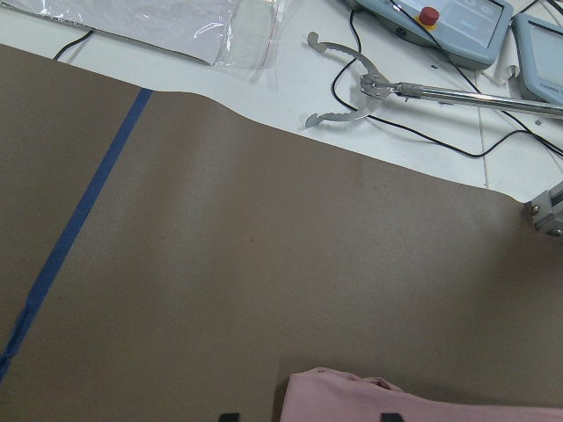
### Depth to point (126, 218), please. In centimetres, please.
29.3

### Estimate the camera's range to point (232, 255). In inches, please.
11.7

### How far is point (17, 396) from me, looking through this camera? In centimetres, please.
22.5

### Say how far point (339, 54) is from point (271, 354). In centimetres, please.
47.7

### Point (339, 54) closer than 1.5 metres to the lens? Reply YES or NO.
YES

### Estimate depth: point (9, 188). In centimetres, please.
28.4

